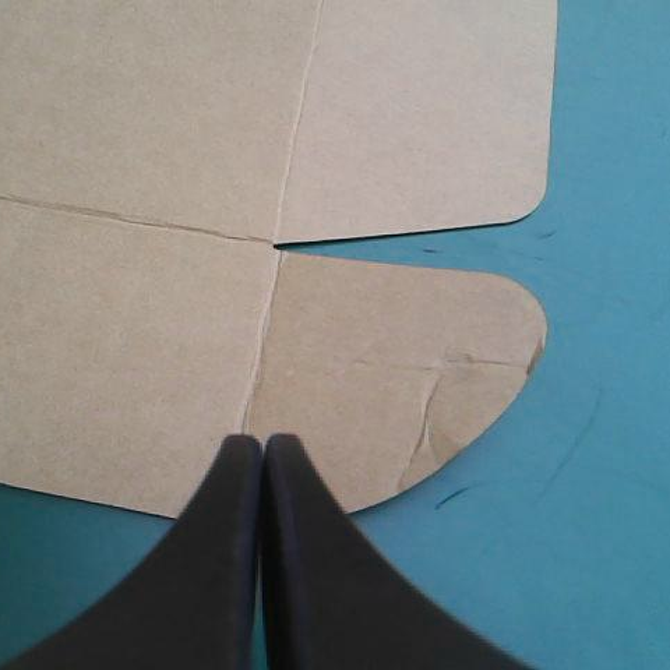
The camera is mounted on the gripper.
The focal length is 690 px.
Quick check: fingertips to the box at pixel (x=90, y=321), along the approach axis, how far?
Answer: About 11.7 cm.
Where does the box at pixel (x=90, y=321) sit, left or right, with respect to the gripper?
Answer: Left.
